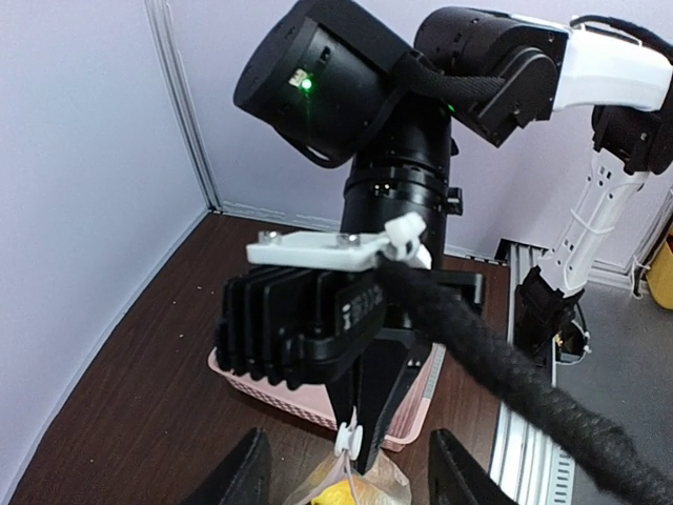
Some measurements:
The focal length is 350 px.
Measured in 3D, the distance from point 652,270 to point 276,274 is 78.5 cm.
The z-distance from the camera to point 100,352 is 55.9 cm.
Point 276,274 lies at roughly 8.3 cm from the camera.
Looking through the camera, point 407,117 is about 17.0 cm away.
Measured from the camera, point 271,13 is 50.8 cm away.
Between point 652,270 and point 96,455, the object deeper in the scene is point 652,270.
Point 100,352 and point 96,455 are 20.9 cm apart.
